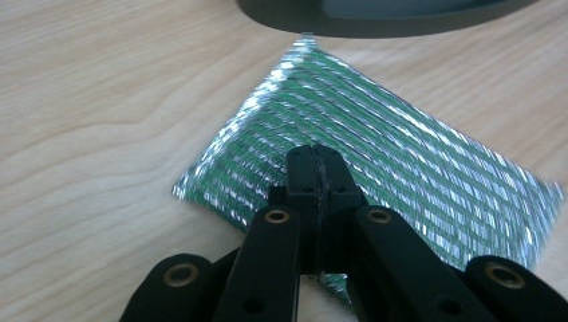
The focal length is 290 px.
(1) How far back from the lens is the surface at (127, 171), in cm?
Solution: around 12.8 cm
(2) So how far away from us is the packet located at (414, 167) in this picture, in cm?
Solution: around 13.1 cm
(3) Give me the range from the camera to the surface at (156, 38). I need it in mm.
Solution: around 151 mm
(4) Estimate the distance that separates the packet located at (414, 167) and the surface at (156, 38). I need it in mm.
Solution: around 144 mm
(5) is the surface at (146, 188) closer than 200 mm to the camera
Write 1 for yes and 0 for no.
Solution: 1
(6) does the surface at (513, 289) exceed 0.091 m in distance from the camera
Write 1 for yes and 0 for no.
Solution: 0
